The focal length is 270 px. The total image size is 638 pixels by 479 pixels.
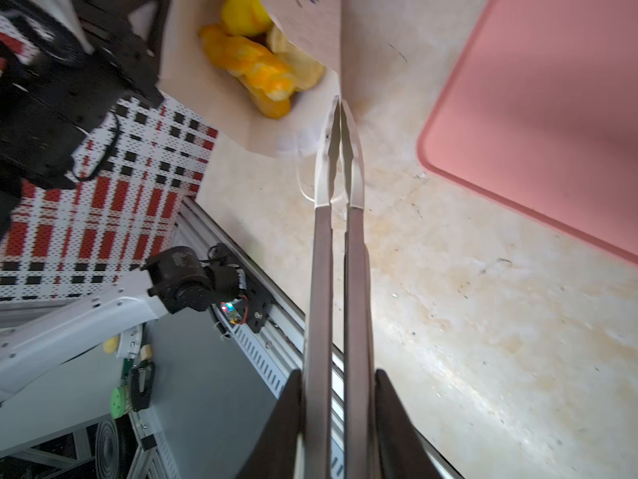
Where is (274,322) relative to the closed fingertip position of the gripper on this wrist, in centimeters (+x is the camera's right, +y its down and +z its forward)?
(-7.6, 8.2, 36.6)

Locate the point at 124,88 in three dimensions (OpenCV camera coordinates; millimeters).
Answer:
(-186, -136, 264)

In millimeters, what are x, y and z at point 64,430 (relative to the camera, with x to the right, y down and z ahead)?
(-703, 494, 791)

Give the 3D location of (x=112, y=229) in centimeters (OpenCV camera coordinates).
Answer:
(-46.7, -2.2, 63.4)

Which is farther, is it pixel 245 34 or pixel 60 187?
pixel 245 34

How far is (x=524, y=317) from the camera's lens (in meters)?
0.248

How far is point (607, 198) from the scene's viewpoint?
216mm

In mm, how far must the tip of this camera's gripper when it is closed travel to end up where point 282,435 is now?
32

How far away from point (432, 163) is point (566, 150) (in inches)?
4.75

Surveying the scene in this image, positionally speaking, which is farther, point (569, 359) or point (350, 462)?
point (569, 359)

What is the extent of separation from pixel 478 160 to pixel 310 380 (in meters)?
0.293

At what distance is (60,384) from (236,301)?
60.1cm

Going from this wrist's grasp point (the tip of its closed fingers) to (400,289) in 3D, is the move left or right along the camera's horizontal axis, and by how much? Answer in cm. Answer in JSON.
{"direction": "right", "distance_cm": 9.8}

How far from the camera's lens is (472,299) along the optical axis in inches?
10.92

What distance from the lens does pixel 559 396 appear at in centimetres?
22.8

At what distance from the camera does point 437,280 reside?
0.987 feet

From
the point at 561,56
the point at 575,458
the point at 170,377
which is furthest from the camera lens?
the point at 170,377

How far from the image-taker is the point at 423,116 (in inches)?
12.86

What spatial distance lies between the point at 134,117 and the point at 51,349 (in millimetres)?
426

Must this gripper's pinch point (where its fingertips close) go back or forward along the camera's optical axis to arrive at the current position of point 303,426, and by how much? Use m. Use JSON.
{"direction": "back", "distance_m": 0.021}

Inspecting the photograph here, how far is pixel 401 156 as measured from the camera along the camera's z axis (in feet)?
1.118

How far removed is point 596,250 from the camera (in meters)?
0.215

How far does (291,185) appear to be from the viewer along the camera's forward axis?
1.523ft

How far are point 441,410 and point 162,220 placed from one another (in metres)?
0.703

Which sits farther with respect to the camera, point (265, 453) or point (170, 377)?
point (170, 377)

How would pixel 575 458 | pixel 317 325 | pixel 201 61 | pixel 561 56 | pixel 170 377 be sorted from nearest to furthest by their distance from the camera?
pixel 317 325
pixel 575 458
pixel 561 56
pixel 201 61
pixel 170 377

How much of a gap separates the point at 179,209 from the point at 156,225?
0.065 m
